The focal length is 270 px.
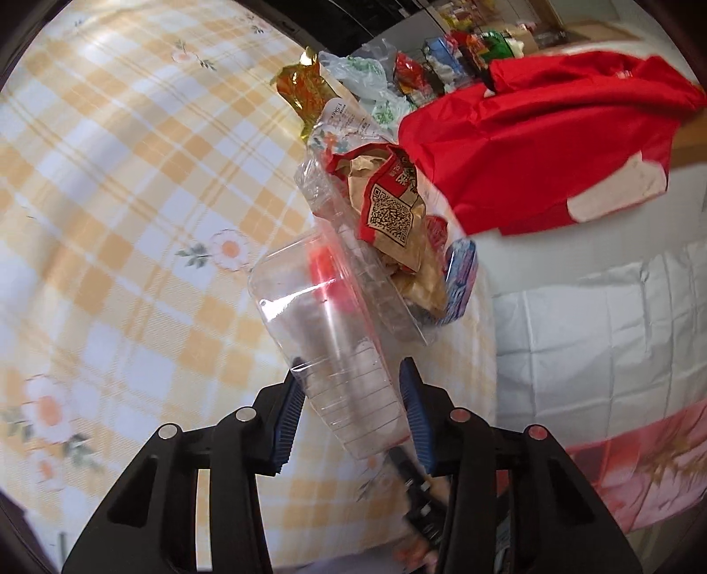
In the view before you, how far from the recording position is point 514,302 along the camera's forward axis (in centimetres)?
75.5

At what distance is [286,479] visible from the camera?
6.44 inches

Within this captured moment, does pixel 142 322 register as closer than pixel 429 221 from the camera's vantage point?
Yes

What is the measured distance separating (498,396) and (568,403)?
10.15 inches

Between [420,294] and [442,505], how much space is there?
0.188 meters

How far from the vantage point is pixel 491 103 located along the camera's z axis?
335mm

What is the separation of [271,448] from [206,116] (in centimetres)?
24.1

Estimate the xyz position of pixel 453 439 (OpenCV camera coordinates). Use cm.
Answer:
(3.0, 4.3, 6.8)

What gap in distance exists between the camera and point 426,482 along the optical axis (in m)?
0.183

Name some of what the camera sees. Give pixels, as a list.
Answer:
- clear plastic container (327,345)

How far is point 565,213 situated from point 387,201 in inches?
18.93

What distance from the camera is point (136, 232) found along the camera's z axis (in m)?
0.125

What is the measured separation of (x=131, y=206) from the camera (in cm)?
12.2

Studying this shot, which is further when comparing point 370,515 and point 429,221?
point 429,221

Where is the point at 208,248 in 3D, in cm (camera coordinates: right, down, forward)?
(-9.6, -3.0, 16.2)

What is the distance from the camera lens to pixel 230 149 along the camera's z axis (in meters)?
0.186

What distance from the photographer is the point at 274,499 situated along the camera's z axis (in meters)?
0.151
